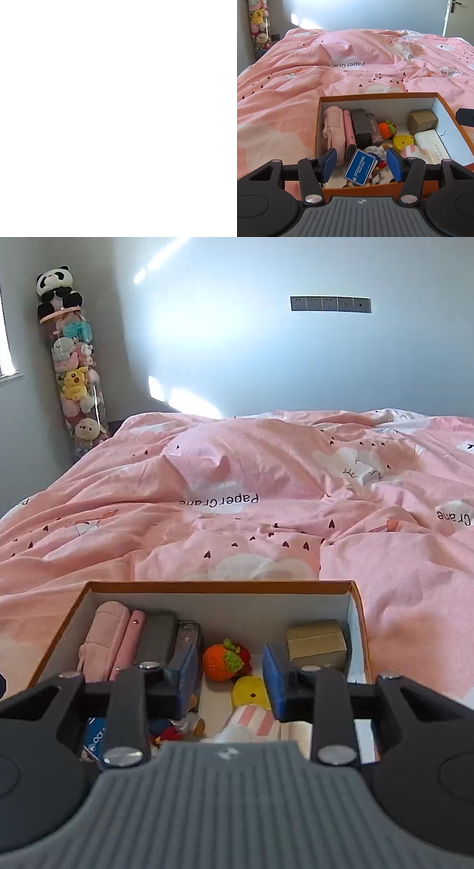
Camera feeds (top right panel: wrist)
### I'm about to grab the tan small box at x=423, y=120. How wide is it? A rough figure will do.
approx. 2 inches

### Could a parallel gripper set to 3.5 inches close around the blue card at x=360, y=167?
yes

